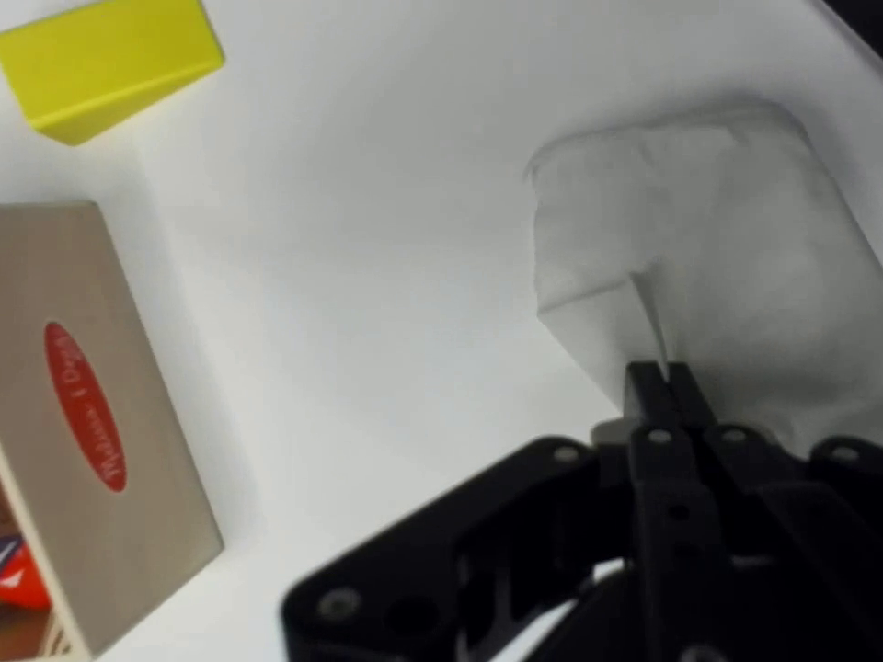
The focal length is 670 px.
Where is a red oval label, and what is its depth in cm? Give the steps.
Position in the image: (85, 405)
Edge pixels: (50, 322), (120, 492)
Size in the image = √((120 - 50)² + (492 - 322)²) = 184 px
Physical size ≈ 5.6 cm
Distance from the camera = focal length × physical size / size in the image = 670 × 5.6 / 184 = 20.4 cm
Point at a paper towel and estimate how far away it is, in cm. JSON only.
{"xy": [767, 257], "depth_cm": 16.9}
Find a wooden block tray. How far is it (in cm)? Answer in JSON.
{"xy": [137, 441], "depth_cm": 22.2}
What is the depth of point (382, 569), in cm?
9.2
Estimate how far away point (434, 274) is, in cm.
21.6
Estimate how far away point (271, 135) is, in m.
0.214
